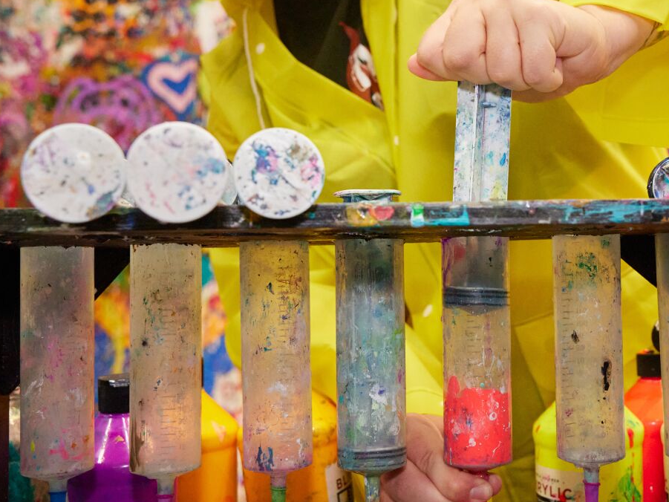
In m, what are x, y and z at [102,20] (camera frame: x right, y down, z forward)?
(-0.58, -0.59, 2.19)

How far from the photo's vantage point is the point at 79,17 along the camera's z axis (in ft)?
7.18

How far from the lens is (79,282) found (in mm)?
848

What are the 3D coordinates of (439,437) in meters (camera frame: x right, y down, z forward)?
(0.12, 0.21, 0.92)

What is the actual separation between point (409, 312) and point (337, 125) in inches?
12.0

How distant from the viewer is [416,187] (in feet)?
3.66

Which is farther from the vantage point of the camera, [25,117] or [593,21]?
[25,117]

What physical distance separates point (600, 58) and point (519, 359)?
54 cm

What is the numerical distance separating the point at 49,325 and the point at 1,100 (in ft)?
4.97

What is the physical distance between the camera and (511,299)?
118cm

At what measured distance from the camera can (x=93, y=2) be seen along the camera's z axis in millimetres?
2190

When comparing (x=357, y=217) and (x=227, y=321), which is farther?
(x=227, y=321)

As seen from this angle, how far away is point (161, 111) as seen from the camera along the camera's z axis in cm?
221

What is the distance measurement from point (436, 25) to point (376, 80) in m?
0.46

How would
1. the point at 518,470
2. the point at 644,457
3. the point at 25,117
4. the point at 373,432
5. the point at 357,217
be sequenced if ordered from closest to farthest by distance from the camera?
1. the point at 357,217
2. the point at 373,432
3. the point at 644,457
4. the point at 518,470
5. the point at 25,117

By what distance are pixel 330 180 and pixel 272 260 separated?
466 mm

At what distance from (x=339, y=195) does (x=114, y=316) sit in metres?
1.59

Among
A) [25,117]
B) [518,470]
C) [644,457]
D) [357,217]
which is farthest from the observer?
[25,117]

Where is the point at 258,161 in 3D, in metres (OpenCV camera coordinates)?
(-0.05, -0.07, 0.62)

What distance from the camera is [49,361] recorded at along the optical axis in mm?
829

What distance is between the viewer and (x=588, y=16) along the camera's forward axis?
775 millimetres

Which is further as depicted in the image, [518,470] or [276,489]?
[518,470]

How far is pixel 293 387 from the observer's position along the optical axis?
0.80 metres
